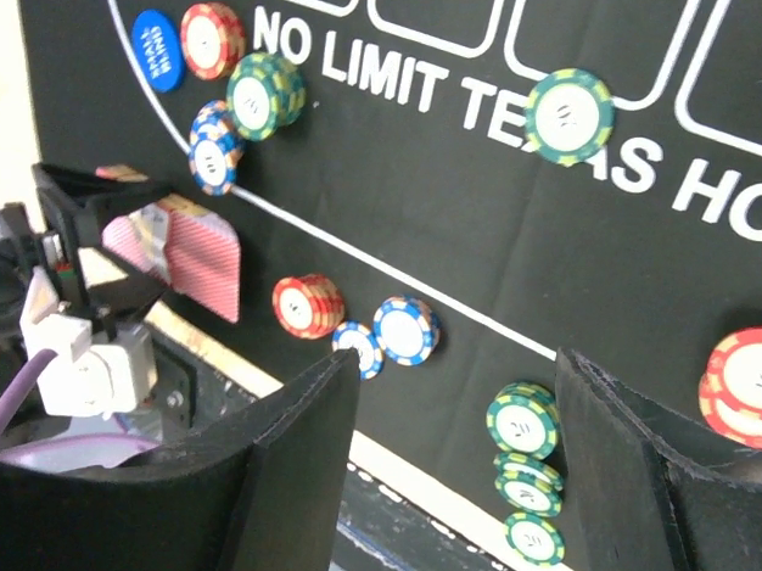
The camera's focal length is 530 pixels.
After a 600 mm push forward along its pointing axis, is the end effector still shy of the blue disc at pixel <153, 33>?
No.
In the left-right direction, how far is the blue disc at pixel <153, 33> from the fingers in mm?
left: 196
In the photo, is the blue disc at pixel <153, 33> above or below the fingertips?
Above.
